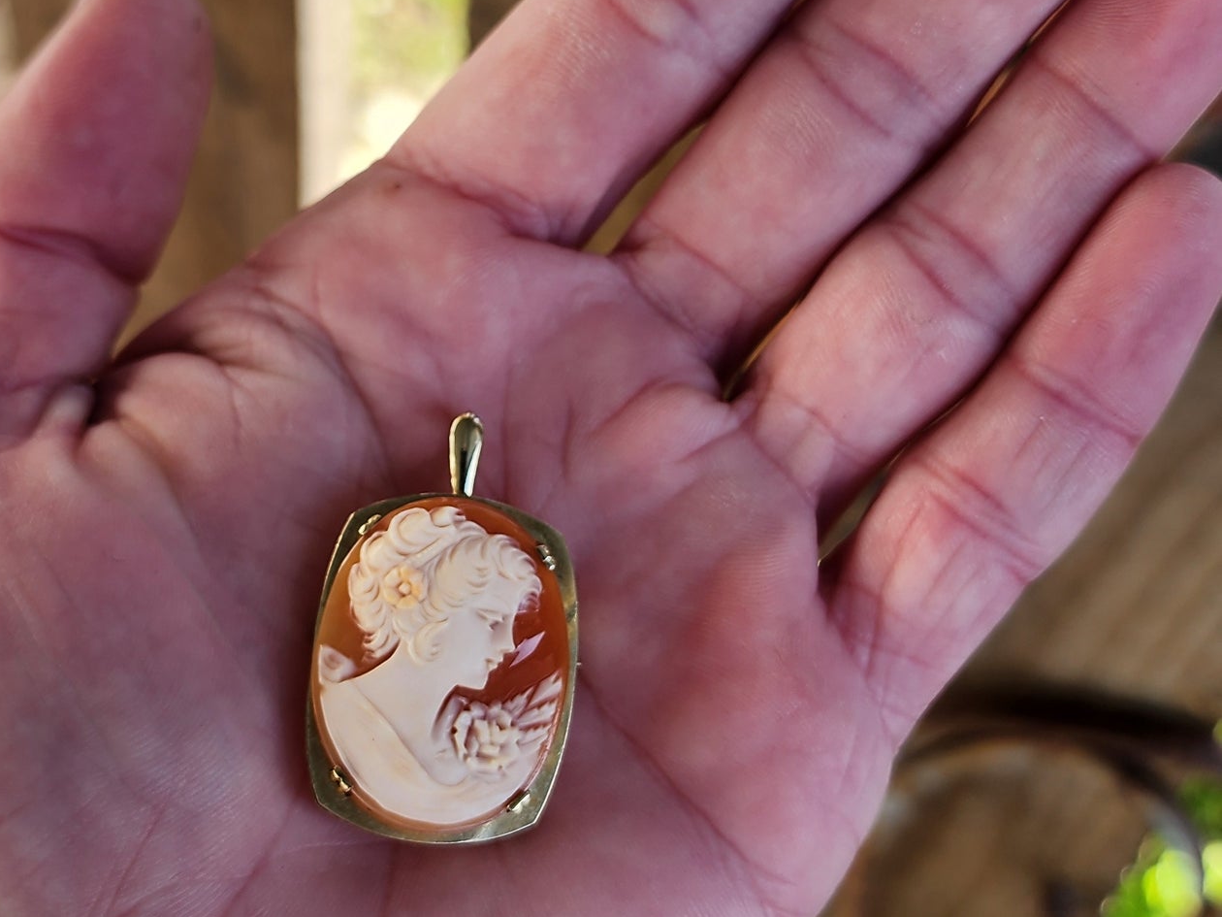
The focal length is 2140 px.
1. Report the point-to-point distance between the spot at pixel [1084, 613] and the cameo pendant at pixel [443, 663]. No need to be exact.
9 cm
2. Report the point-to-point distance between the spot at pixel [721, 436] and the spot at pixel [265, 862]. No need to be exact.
6 cm
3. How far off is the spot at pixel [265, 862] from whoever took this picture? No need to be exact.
20 cm
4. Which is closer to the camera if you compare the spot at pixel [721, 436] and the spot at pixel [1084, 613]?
the spot at pixel [721, 436]
